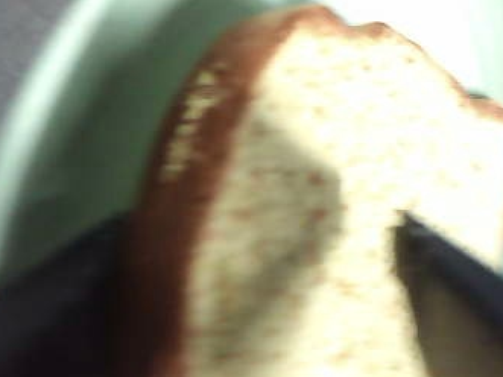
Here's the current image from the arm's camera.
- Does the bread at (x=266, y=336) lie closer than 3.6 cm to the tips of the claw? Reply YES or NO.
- YES
